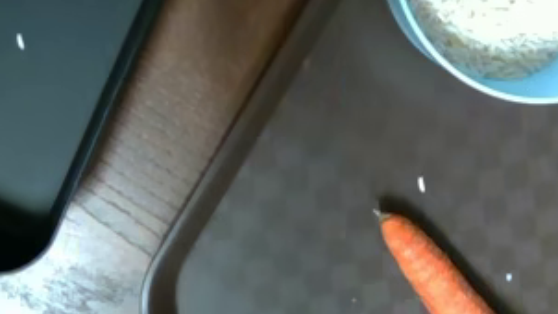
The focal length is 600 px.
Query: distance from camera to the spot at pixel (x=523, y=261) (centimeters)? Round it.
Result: Its depth is about 29 centimeters.
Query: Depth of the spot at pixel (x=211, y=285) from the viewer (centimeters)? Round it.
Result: I'd estimate 27 centimeters.
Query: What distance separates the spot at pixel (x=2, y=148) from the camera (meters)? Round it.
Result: Somewhere near 0.25 meters.
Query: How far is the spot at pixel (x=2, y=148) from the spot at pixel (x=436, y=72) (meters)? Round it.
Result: That's roughly 0.19 meters.
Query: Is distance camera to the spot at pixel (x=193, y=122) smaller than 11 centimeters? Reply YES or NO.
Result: NO
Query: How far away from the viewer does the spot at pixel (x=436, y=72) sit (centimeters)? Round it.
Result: Close to 27 centimeters.
